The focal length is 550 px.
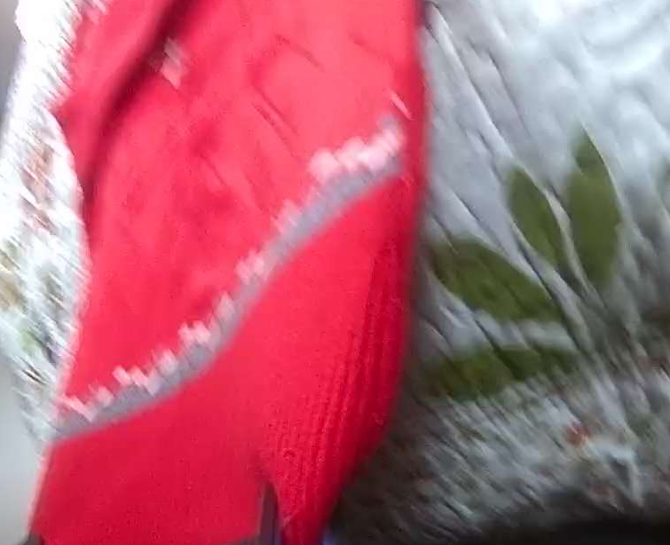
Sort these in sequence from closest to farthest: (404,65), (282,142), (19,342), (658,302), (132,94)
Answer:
(658,302) → (404,65) → (282,142) → (132,94) → (19,342)

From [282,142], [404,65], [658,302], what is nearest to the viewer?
[658,302]

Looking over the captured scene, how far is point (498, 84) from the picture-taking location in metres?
0.20

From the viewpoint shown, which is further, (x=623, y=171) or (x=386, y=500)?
(x=386, y=500)

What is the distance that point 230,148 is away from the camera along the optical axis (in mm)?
295

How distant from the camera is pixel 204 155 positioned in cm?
31.7

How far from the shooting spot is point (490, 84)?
199mm

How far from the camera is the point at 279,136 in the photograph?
25.8cm

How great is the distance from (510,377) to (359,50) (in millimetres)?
149

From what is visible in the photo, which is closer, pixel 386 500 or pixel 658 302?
pixel 658 302

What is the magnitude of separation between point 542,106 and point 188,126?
22.6 centimetres

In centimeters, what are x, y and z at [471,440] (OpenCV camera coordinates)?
(6.0, 7.1, 22.0)

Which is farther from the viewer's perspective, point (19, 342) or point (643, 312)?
point (19, 342)

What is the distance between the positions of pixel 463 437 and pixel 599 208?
11.3cm

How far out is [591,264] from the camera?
0.18 meters

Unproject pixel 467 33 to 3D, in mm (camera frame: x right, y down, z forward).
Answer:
(54, -100, 204)

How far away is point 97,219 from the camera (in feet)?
1.50

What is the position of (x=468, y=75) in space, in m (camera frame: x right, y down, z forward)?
(0.054, -0.082, 0.206)

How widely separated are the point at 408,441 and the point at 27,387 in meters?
0.69

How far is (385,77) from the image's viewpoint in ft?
0.67

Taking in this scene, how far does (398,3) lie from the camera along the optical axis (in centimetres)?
20.9

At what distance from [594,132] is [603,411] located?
3.96 inches

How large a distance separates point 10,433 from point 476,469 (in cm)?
249.9
